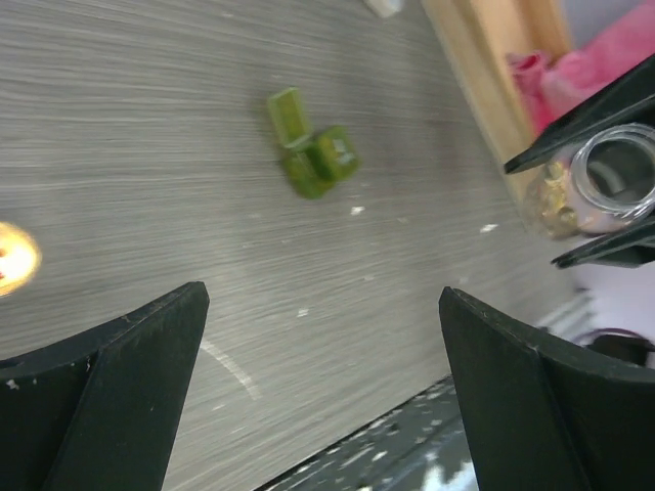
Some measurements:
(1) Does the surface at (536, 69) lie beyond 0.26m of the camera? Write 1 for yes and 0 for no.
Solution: 1
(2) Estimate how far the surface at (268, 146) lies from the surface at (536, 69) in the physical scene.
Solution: 0.415m
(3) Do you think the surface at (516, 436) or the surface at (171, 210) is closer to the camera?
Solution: the surface at (516, 436)
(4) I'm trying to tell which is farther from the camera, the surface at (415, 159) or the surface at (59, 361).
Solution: the surface at (415, 159)
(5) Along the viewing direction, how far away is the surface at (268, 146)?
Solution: 0.308m
